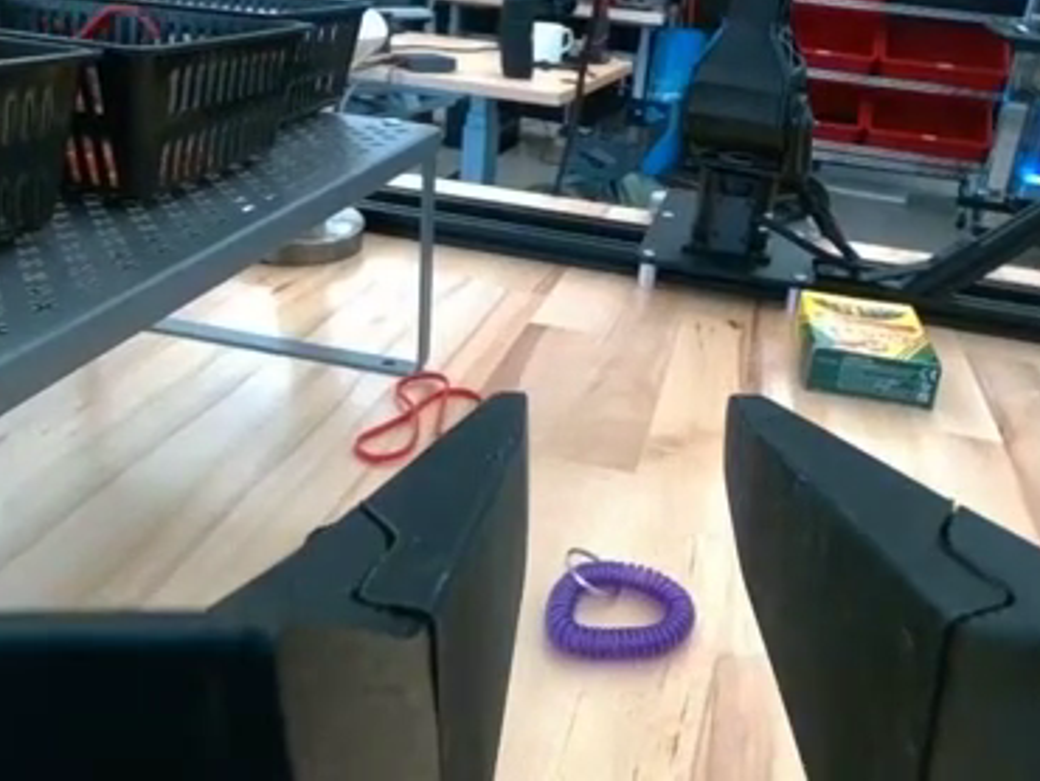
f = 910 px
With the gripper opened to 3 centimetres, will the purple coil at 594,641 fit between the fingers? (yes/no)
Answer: no
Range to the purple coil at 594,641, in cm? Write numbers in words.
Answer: thirty-two centimetres
